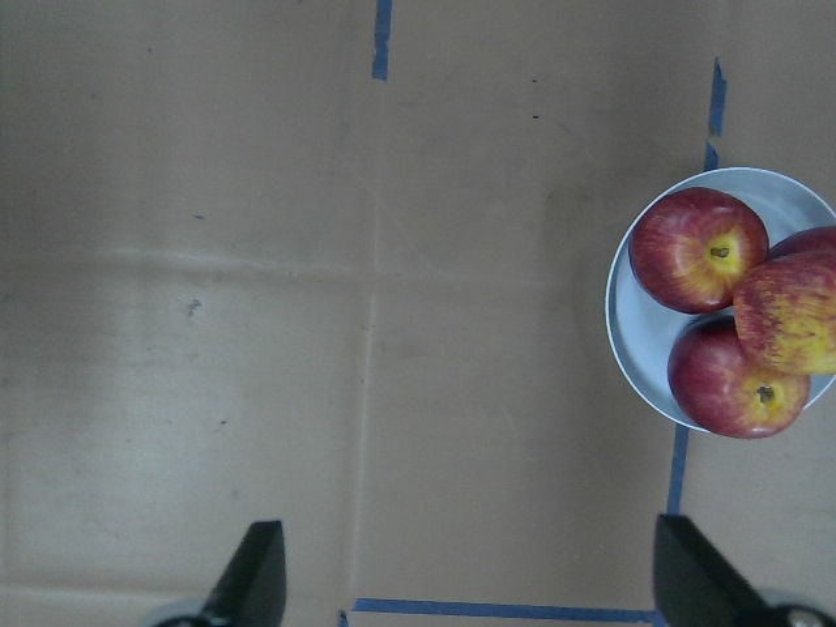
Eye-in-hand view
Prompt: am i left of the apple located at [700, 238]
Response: Yes.

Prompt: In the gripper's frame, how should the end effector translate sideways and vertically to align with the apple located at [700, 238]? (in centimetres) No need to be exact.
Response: Right by 15 cm and up by 8 cm.

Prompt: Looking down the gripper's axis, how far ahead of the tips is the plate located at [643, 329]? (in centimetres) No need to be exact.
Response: 27 cm.

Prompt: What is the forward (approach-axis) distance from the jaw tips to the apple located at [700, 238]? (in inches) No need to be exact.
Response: 8 in.

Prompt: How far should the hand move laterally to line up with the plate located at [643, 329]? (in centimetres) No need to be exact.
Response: Right by 14 cm.

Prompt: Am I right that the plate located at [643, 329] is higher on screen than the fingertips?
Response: Yes.

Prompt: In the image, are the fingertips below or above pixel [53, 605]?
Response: Above.

